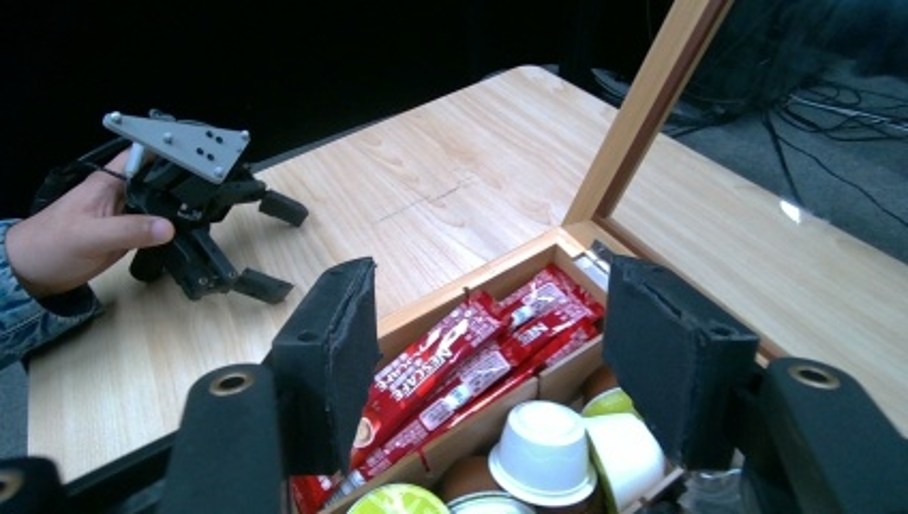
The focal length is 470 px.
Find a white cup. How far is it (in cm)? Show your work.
Position in the image: (540, 465)
Edges: (502, 433), (595, 477)
Size in the image = sqrt((595 - 502)^2 + (477 - 433)^2) = 103 px
Physical size: about 4.8 cm
Depth = focal length * physical size / size in the image = 470 * 4.8 / 103 = 21.9 cm
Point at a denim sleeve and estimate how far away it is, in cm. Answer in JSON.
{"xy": [35, 322], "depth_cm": 33.8}
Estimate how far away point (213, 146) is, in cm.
31.9
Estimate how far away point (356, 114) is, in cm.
131.3
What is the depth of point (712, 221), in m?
0.398
